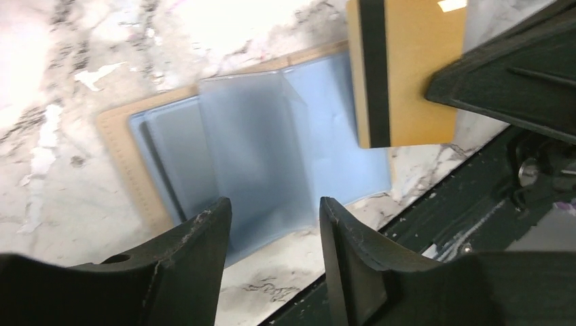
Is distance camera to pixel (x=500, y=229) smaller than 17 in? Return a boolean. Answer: True
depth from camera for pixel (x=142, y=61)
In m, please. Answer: About 0.138 m from the camera.
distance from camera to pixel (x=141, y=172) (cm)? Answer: Pixel (x=141, y=172) sits about 14.8 cm away.
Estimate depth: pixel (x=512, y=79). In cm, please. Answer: About 13.7 cm.
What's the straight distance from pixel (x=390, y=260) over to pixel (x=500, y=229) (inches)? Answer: Roughly 11.5 in in a straight line.
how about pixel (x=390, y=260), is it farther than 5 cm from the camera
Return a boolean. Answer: True
